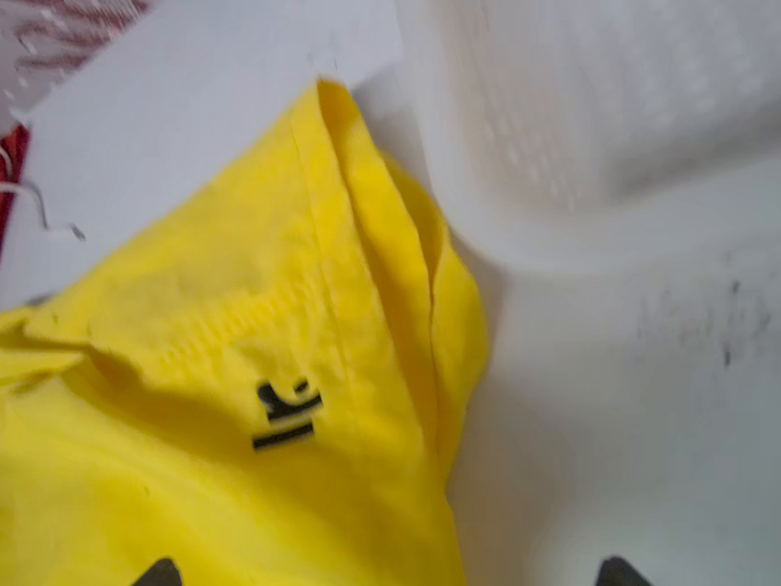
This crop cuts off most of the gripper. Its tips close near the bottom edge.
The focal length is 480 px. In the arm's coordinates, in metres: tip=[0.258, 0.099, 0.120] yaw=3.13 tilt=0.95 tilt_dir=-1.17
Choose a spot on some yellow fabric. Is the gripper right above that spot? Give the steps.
Yellow fabric: at (70, 463)
Where the gripper would land: (529, 544)
Offset right in the image ~ -0.217 m
Offset up in the image ~ 0.033 m
Image right, in the arm's axes = (cos(yaw), sin(yaw)) = (cos(3.13), sin(3.13)) = (-1.000, 0.012)
Image up, in the arm's axes = (-sin(yaw), cos(yaw)) = (-0.012, -1.000)
Move = offset right * image right + offset up * image up = -0.217 * (-1.000, 0.012) + 0.033 * (-0.012, -1.000) = (0.217, -0.036) m
Target = tip + move = (0.258, 0.099) + (0.217, -0.036) = (0.475, 0.063) m
Distance to move = sqrt(0.217**2 + (-0.036)**2) = 0.220 m
Lined up (within 0.02 m)? 0.220 >= 0.02, so no
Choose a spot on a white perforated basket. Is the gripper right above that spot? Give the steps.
White perforated basket: at (696, 63)
Where the gripper would land: (529, 544)
Offset right in the image ~ 0.092 m
Offset up in the image ~ 0.175 m
Image right, in the arm's axes = (cos(yaw), sin(yaw)) = (cos(3.13), sin(3.13)) = (-1.000, 0.012)
Image up, in the arm's axes = (-sin(yaw), cos(yaw)) = (-0.012, -1.000)
Move = offset right * image right + offset up * image up = 0.092 * (-1.000, 0.012) + 0.175 * (-0.012, -1.000) = (-0.094, -0.174) m
Target = tip + move = (0.258, 0.099) + (-0.094, -0.174) = (0.164, -0.075) m
Distance to move = sqrt((-0.094)**2 + (-0.174)**2) = 0.198 m
Lined up (within 0.02 m)? 0.198 >= 0.02, so no
